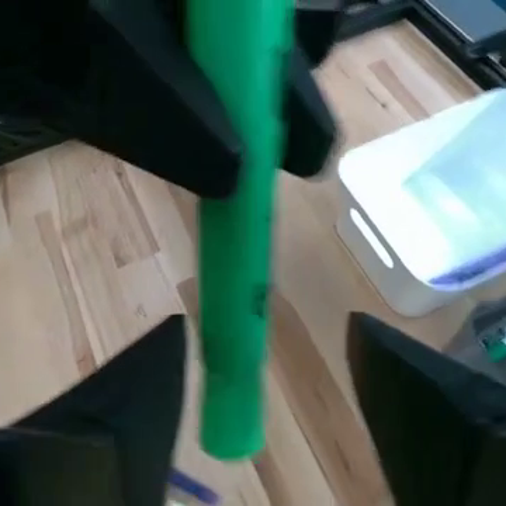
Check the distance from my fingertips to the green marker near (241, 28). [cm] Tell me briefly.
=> The green marker near (241, 28) lies roughly 6.6 cm from the fingertips.
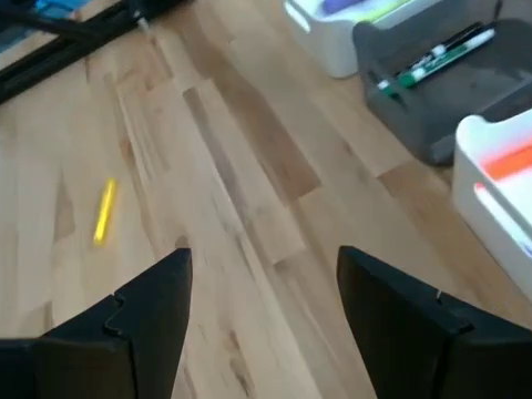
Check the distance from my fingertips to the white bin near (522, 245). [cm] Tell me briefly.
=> The white bin near (522, 245) lies roughly 20.1 cm from the fingertips.
